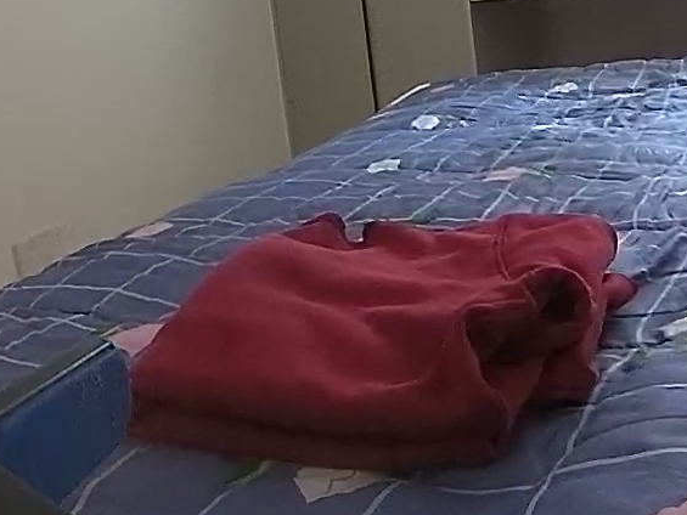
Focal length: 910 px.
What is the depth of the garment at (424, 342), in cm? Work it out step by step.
True size ≈ 22.6 cm
Opposite edges: (148, 344), (597, 341)
Size in the image = √((597 − 148)² + (344 − 341)²) = 449 px
Depth = focal length × true size ÷ size in the image = 910 × 22.6 ÷ 449 = 45.8 cm
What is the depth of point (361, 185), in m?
0.934
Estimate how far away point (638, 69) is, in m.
1.510
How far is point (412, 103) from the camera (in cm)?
142.7
